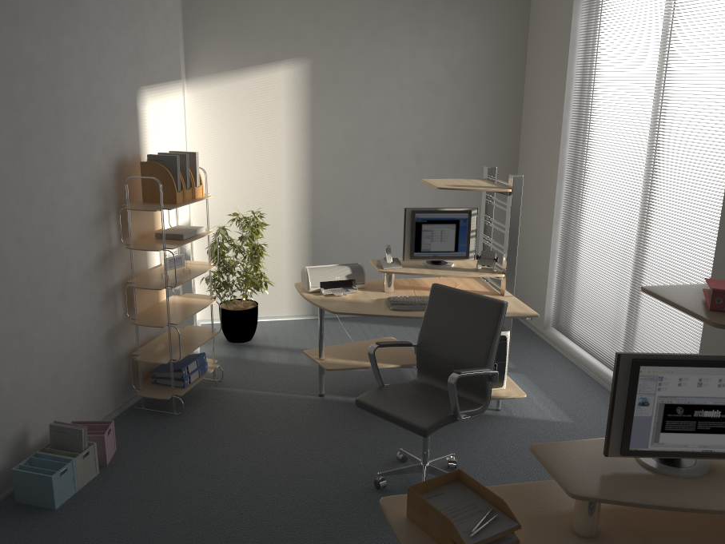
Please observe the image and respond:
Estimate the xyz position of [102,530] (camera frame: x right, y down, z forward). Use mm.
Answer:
(-1278, 1274, 3462)

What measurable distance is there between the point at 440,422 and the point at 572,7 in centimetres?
371

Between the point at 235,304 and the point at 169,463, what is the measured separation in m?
1.92

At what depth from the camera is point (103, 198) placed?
436cm

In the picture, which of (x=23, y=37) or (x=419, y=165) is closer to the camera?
(x=23, y=37)

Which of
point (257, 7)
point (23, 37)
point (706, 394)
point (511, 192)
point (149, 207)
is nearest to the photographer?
point (706, 394)

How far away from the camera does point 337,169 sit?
20.8 feet

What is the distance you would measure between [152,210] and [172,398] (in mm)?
1406

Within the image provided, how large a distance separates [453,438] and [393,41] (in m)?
3.50

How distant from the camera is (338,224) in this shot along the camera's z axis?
21.2 feet

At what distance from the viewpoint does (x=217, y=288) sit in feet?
19.1

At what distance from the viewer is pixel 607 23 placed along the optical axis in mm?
5209

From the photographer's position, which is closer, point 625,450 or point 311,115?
point 625,450

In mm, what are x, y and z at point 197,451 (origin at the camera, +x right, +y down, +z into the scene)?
(-985, 1076, 4220)

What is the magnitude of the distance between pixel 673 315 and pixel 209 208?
12.5 feet

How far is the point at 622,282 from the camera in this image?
5117 mm

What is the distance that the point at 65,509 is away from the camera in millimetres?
3630

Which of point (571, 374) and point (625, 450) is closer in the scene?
point (625, 450)

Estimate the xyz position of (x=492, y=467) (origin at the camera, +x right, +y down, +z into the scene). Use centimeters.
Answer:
(76, 114, 411)

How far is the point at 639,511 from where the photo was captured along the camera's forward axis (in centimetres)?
245

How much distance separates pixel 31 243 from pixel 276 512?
193 centimetres

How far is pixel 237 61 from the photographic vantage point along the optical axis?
5940 millimetres

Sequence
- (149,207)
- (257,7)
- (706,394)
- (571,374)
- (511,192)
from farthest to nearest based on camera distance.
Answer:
(257,7) → (571,374) → (511,192) → (149,207) → (706,394)
